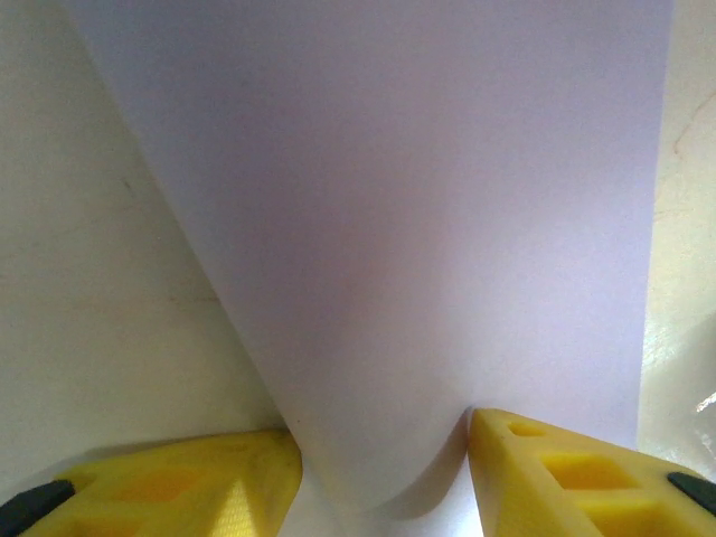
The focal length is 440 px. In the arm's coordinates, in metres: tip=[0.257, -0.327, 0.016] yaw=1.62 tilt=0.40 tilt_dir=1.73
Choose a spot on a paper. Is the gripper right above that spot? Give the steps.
Paper: pixel (408, 185)
Going straight down, the gripper lands at: (365, 431)
Gap right in the image ≈ 0.009 m
Gap up in the image ≈ 0.052 m
Image right, in the arm's axes = (cos(yaw), sin(yaw)) = (cos(1.62), sin(1.62)) = (-0.049, 0.999)
Image up, in the arm's axes = (-sin(yaw), cos(yaw)) = (-0.999, -0.049)
Move = gap right * image right + gap up * image up = 0.009 * (-0.049, 0.999) + 0.052 * (-0.999, -0.049) = (-0.052, 0.006) m
Goal = tip + move = (0.257, -0.327) + (-0.052, 0.006) = (0.205, -0.321) m
Distance to move = sqrt((-0.052)^2 + 0.006^2) = 0.052 m
Lined up (within 0.02 m)? 0.052 >= 0.02, so no
